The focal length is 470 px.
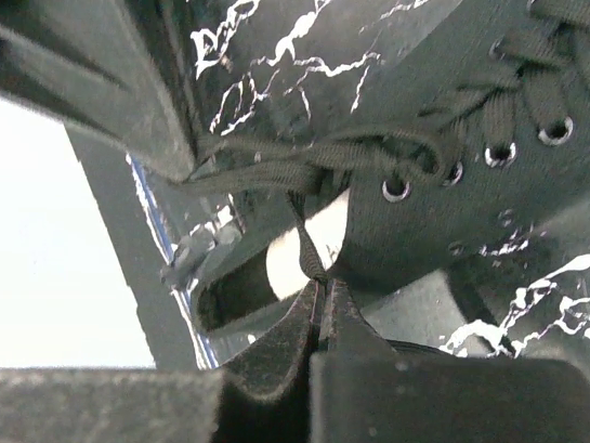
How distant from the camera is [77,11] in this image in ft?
0.46

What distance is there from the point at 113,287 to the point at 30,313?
14.6 centimetres

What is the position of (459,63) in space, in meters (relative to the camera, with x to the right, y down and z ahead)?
(0.056, -0.054, 0.155)

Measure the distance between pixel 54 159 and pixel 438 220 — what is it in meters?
0.36

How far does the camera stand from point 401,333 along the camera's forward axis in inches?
8.50

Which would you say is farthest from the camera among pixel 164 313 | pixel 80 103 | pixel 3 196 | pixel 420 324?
pixel 3 196

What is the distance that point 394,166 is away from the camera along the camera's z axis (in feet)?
0.46

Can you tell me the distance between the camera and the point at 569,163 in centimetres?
12.5

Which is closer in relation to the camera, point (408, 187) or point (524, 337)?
point (408, 187)

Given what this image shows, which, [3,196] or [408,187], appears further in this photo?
[3,196]

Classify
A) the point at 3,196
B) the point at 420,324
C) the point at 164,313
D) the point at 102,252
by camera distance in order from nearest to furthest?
the point at 420,324, the point at 164,313, the point at 102,252, the point at 3,196

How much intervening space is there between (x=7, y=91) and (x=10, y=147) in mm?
347

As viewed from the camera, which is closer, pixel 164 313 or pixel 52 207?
pixel 164 313

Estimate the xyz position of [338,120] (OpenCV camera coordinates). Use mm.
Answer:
(22, -49, 229)

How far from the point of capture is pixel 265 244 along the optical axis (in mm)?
186

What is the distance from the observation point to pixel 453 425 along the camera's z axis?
2.9cm

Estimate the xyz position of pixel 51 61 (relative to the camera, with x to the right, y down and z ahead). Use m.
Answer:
(-0.073, -0.049, 0.153)

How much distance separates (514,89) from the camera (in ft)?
0.43

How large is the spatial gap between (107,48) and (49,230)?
31.9cm

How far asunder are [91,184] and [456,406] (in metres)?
0.38

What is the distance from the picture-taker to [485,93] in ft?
0.44

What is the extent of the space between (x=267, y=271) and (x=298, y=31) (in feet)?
0.42

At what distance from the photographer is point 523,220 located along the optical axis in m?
0.14
